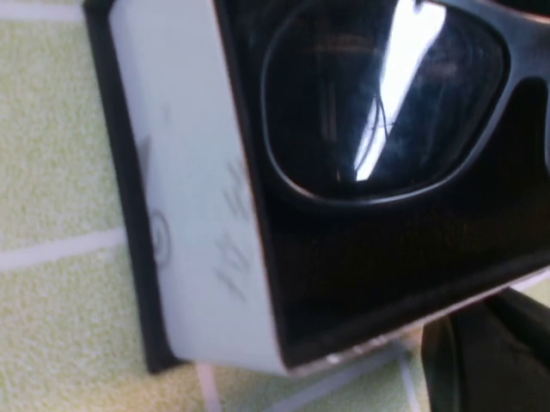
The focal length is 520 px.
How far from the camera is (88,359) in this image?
0.086 metres

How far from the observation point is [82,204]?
0.089 m

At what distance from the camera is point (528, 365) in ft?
0.268

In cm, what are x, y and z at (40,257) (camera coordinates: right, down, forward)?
(-3.7, 0.7, 8.5)

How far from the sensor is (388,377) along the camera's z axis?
0.119m

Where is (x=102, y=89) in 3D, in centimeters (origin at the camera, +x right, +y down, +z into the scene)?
(-3.0, -2.2, 9.3)

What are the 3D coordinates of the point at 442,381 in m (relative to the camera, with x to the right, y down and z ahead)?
(0.033, 0.032, 0.101)

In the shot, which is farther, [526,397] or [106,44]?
[106,44]

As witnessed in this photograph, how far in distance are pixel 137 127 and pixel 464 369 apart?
0.066m

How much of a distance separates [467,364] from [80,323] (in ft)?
0.206

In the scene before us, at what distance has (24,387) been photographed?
3.15 inches

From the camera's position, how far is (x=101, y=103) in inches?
3.68

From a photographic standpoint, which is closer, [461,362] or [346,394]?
[461,362]

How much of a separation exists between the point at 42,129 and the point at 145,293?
0.108ft

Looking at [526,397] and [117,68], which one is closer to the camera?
[526,397]

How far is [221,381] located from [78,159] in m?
0.048

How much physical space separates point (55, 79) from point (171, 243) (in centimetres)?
3.5

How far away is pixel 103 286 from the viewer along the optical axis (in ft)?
0.292

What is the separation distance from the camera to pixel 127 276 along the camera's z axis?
0.091m

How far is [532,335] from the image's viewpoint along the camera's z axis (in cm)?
8.8
